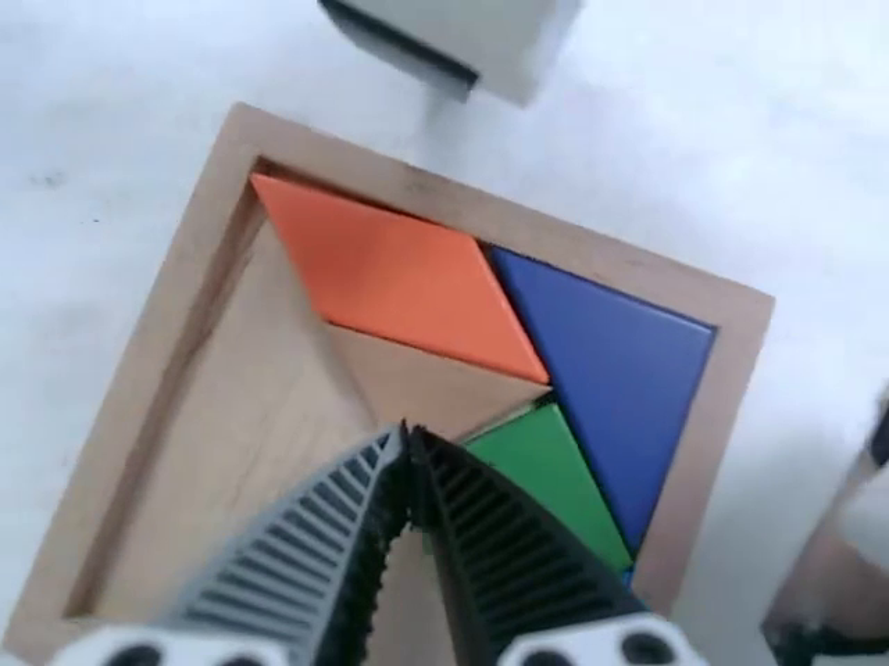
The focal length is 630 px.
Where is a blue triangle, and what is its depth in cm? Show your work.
Position in the image: (611, 373)
Endpoints: (560, 402), (715, 329)
Size in pixels = sqrt((715 - 560)**2 + (402 - 329)**2) = 171 px
Physical size ~ 3.5 cm
Depth = focal length * physical size / size in pixels = 630 * 3.5 / 171 = 12.9 cm
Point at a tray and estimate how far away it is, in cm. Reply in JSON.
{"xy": [484, 207], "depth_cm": 12.9}
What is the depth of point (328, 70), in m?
0.140
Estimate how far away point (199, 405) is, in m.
0.134
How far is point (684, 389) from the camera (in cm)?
12.5
